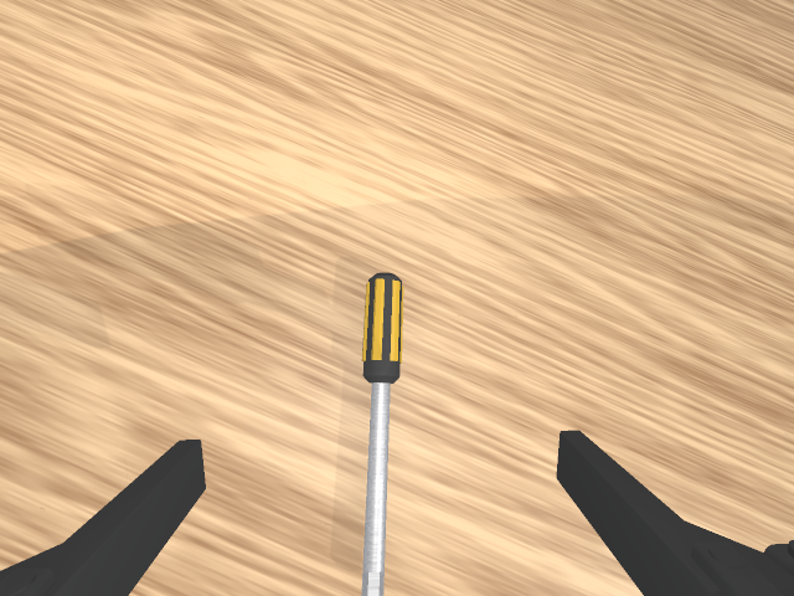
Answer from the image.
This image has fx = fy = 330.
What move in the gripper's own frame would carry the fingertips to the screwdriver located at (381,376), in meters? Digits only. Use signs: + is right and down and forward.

[-0.001, -0.004, 0.054]

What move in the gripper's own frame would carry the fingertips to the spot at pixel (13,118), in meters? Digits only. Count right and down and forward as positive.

[-0.208, -0.135, 0.119]

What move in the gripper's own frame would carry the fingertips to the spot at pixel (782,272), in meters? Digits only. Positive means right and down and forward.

[0.265, -0.046, 0.119]

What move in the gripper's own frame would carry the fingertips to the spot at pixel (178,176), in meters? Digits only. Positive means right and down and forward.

[-0.117, -0.103, 0.111]

